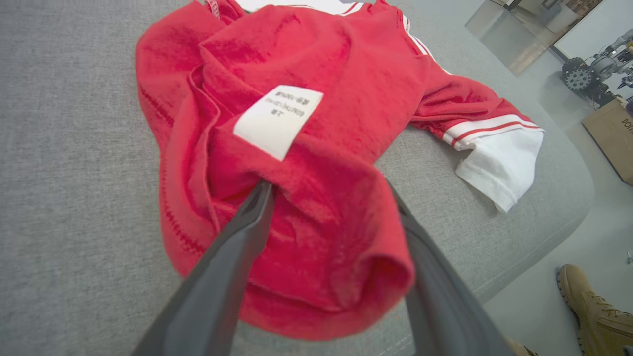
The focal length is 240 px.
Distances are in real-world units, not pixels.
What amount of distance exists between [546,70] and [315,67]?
3.55 m

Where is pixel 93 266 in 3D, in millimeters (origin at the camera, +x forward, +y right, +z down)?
(102, -99, 43)

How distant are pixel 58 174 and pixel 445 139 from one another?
26.9 cm

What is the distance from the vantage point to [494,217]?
22.9 centimetres

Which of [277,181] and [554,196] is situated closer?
[277,181]

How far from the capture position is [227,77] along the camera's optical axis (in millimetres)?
130

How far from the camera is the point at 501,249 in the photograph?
8.62 inches

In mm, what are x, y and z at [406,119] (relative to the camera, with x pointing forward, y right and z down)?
(174, 65, -37)

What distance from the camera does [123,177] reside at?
0.392ft

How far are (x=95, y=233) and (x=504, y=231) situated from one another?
1.016 ft

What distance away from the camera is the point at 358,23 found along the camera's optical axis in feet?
0.73

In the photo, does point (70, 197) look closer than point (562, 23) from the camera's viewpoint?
Yes

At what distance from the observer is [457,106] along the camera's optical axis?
21.8 centimetres

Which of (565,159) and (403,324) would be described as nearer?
(403,324)

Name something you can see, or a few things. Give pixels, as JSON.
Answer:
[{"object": "bunched red fabric", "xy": [336, 232]}, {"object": "cardboard box", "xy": [613, 133]}, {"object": "boot", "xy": [593, 307]}]

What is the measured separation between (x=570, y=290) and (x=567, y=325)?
0.10 metres

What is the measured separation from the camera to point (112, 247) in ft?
0.35

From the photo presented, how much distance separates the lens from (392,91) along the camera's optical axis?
0.17 m
